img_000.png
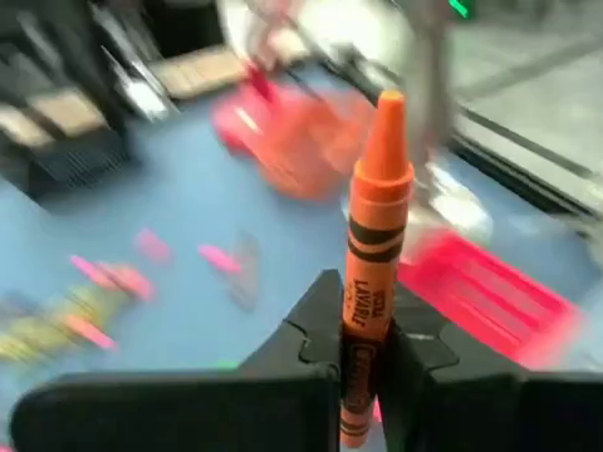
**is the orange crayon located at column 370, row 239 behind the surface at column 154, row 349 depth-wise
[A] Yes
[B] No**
B

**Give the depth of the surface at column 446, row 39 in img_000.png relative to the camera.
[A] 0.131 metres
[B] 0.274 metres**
B

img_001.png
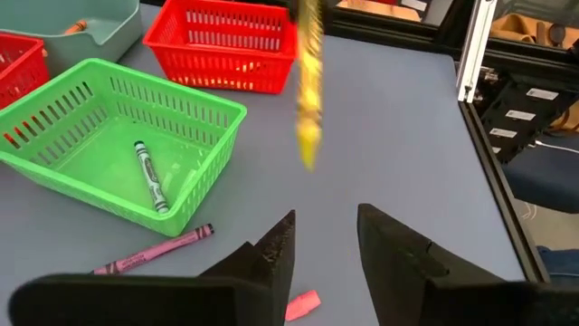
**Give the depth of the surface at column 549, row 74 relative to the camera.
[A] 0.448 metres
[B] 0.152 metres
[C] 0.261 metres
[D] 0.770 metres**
A

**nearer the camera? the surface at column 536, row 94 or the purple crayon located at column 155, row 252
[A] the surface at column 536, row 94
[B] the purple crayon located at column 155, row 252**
B

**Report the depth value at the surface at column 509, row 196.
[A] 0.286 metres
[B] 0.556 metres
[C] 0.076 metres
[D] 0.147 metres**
A

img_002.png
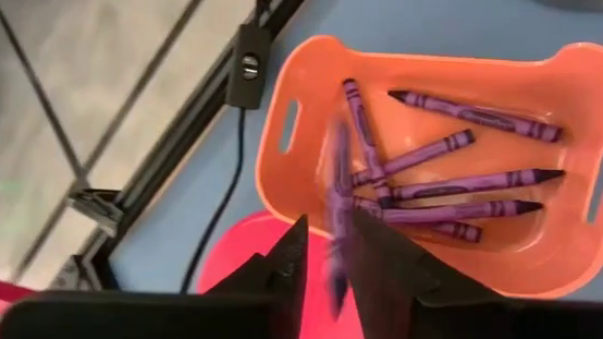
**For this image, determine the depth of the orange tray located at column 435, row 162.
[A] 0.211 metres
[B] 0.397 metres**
A

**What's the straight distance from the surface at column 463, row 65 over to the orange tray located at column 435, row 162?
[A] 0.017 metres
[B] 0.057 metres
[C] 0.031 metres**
B

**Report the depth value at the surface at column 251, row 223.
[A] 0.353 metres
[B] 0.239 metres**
B

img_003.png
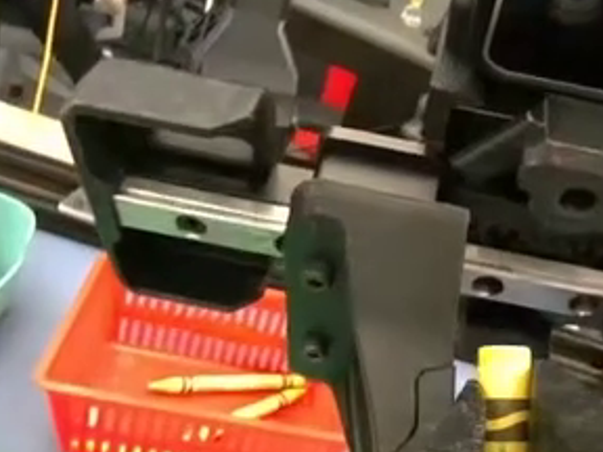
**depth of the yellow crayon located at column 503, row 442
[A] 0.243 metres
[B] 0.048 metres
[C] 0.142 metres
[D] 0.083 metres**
D

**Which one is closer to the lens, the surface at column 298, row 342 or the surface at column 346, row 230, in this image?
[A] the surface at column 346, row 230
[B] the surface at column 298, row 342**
A

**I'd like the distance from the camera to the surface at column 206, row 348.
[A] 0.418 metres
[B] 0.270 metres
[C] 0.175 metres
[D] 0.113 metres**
A

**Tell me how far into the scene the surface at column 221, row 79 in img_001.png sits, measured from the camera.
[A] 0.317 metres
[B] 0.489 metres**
A

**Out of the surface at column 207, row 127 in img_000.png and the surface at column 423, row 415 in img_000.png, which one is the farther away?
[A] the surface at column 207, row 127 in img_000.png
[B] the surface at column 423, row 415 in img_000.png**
A

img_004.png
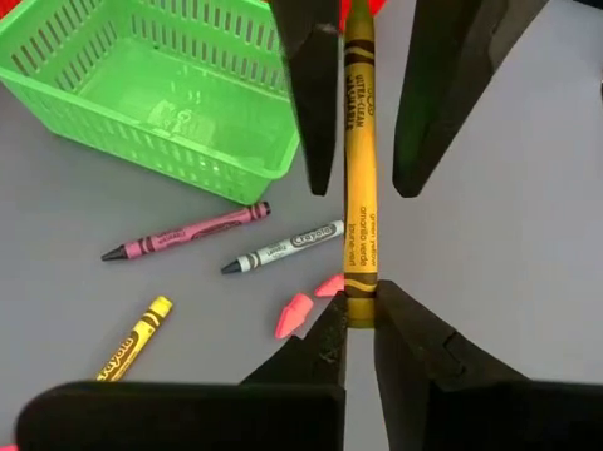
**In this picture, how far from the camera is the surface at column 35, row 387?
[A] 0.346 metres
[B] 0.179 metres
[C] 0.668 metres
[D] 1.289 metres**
B

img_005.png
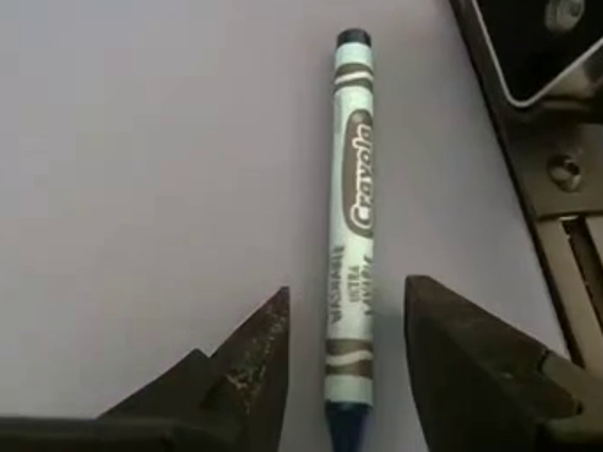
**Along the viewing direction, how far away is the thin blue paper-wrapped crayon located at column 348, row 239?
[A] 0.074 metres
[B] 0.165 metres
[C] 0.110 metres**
C

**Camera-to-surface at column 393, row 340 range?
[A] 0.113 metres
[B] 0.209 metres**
A

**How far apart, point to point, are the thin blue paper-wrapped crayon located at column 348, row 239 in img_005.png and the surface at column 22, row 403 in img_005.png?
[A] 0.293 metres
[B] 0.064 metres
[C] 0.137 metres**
B

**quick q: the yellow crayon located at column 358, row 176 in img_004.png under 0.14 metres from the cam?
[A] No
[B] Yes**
B

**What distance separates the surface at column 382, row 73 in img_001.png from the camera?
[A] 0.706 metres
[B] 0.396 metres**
B

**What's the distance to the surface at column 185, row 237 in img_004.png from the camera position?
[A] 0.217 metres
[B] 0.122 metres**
A

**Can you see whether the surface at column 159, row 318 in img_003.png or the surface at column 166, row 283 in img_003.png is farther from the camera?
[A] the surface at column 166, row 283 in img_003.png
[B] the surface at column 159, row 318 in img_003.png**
B

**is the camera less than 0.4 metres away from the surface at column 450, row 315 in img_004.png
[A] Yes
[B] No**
A

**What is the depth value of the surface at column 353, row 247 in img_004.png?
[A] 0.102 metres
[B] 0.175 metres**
A

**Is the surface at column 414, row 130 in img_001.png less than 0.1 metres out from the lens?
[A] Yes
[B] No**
B

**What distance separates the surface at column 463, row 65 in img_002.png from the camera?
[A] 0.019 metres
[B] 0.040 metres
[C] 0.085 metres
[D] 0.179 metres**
D

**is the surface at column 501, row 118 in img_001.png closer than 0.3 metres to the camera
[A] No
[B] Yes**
A

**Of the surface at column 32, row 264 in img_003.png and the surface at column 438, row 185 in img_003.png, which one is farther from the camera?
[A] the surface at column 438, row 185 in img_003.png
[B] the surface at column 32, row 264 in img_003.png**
B

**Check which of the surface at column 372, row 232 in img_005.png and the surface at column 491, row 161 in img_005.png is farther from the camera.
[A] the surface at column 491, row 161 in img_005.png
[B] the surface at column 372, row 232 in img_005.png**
A

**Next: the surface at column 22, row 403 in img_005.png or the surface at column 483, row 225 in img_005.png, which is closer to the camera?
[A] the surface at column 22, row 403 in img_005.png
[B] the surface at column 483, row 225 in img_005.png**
A

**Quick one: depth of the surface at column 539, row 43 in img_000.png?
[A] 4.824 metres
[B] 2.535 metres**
B

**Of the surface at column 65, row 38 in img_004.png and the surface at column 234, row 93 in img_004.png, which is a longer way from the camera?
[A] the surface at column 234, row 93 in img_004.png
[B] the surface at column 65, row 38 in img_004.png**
A

